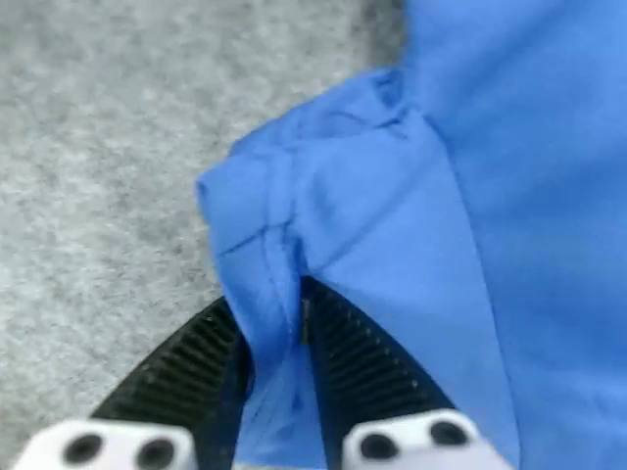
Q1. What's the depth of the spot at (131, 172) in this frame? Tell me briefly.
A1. Roughly 4.2 inches from the viewpoint.

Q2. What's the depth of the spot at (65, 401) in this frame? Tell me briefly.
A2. Roughly 5.5 inches from the viewpoint.

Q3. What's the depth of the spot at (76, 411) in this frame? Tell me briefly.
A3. Roughly 5.6 inches from the viewpoint.

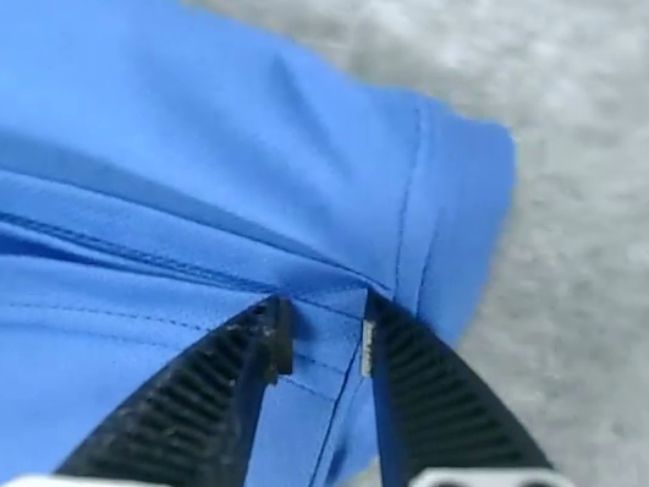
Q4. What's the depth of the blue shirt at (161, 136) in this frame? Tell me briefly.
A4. Roughly 4.4 inches from the viewpoint.

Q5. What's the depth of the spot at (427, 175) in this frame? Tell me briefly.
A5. Roughly 4.6 inches from the viewpoint.

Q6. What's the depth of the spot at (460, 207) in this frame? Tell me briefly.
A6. Roughly 4.7 inches from the viewpoint.

